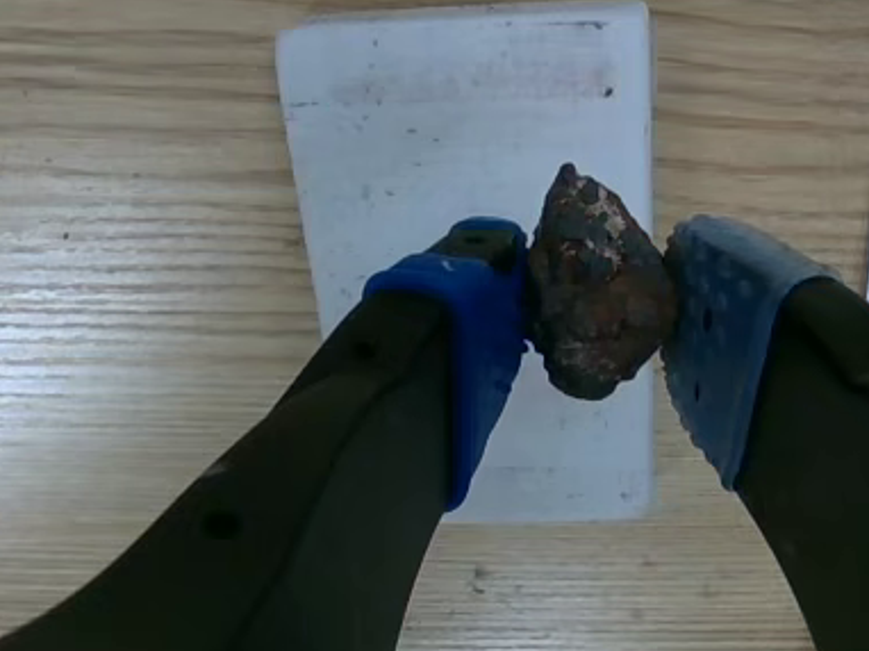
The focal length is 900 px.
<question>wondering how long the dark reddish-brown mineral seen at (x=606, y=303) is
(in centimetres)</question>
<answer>Roughly 3.1 centimetres at its longest.</answer>
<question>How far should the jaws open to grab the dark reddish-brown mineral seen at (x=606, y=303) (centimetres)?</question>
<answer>Around 2.0 centimetres, I'd say.</answer>
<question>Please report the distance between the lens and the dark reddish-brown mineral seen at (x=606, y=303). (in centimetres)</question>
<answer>12.6 centimetres from the camera.</answer>
